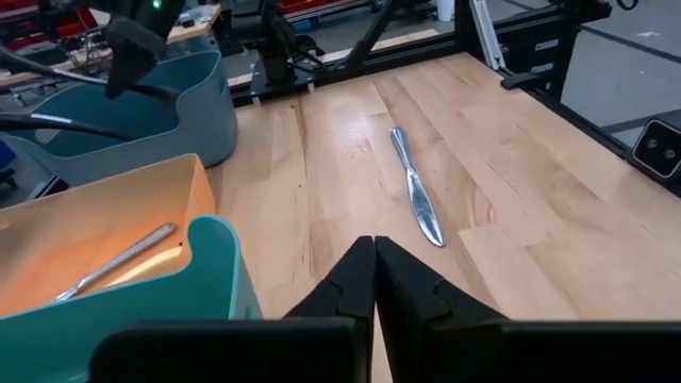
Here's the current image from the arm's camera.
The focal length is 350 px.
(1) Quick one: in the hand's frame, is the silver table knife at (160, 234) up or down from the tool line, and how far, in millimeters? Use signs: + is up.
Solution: -127
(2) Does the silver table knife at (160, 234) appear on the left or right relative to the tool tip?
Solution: left
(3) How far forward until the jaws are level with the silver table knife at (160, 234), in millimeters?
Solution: 267
